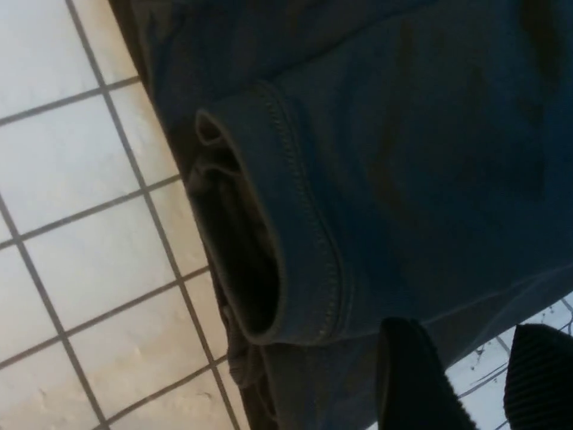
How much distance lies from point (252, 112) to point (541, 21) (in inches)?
5.44

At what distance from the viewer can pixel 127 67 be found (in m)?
0.198

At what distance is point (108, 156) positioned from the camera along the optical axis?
0.652ft

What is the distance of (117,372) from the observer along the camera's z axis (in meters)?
0.208

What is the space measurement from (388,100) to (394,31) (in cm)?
2.8

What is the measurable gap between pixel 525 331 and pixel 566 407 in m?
0.018

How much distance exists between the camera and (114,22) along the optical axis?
195 millimetres

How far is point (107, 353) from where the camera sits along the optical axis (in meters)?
0.206

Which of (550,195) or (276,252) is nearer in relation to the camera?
(276,252)

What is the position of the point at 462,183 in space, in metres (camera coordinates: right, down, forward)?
(0.065, -0.012, 0.202)

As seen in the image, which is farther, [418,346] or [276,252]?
[276,252]

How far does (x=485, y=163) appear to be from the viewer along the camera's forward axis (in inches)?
8.19

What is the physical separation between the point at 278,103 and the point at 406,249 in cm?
6.7

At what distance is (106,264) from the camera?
20.2 cm

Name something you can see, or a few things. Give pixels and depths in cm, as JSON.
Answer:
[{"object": "shirt", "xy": [421, 150], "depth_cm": 19.8}]

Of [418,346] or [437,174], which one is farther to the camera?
[437,174]

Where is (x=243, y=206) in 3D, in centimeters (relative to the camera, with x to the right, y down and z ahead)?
(-1.6, -0.3, 19.7)

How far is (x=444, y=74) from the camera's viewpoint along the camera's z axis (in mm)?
208
